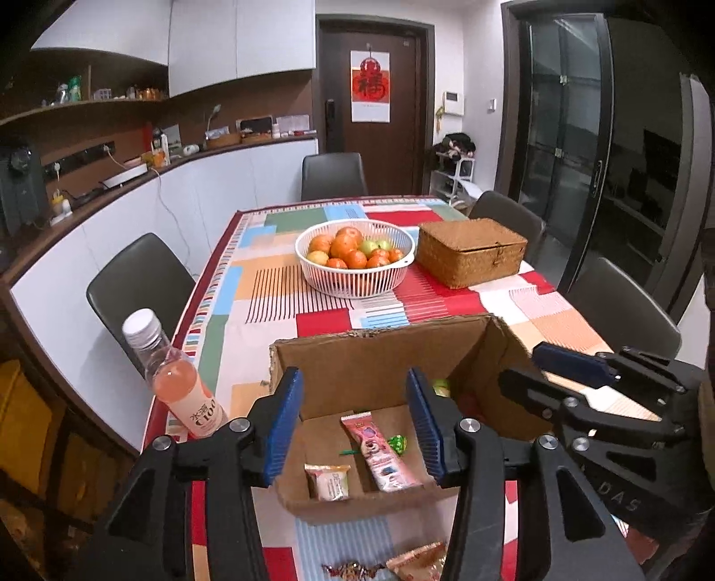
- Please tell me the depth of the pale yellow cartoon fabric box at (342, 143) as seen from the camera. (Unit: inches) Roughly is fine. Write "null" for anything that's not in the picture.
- null
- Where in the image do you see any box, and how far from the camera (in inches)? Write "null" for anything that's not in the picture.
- (367, 380), 12 in
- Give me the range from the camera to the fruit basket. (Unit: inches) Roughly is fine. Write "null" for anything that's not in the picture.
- around 21 in
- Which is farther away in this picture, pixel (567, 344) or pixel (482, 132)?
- pixel (482, 132)
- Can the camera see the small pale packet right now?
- yes
